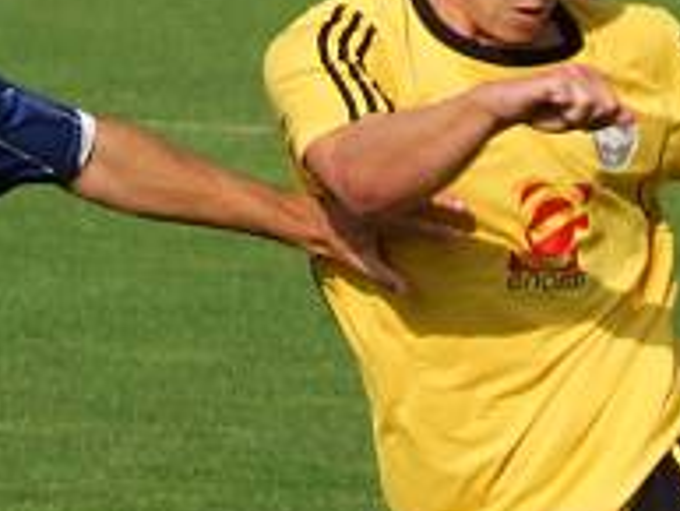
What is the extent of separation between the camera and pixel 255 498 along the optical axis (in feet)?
83.8

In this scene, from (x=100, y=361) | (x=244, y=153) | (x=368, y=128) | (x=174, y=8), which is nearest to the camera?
(x=368, y=128)

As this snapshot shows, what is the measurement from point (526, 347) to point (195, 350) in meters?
16.0

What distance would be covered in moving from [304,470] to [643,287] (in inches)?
470

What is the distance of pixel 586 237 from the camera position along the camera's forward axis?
47.3 ft

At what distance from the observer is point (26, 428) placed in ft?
90.2

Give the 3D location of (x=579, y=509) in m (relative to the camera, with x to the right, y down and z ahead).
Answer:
(0.35, 0.37, 14.26)

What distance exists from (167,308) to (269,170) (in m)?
6.41

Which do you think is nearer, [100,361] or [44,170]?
[44,170]

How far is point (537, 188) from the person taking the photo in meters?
14.3

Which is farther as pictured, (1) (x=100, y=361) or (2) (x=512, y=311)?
(1) (x=100, y=361)

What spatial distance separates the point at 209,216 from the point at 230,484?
34.8ft

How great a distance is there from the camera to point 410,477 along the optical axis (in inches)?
570

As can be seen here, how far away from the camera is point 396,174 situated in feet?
44.8

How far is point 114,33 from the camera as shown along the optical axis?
1919 inches

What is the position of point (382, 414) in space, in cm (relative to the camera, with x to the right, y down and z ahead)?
(6, 24, 1459)

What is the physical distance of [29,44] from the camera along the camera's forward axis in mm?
47413

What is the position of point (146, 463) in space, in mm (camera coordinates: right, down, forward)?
(-526, 564, 26490)

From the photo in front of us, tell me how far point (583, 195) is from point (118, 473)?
11.8 m

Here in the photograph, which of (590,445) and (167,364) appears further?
(167,364)

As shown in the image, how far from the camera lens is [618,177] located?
1441cm

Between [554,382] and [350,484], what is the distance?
11.8m

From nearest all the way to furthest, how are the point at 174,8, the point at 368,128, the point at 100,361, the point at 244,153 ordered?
1. the point at 368,128
2. the point at 100,361
3. the point at 244,153
4. the point at 174,8
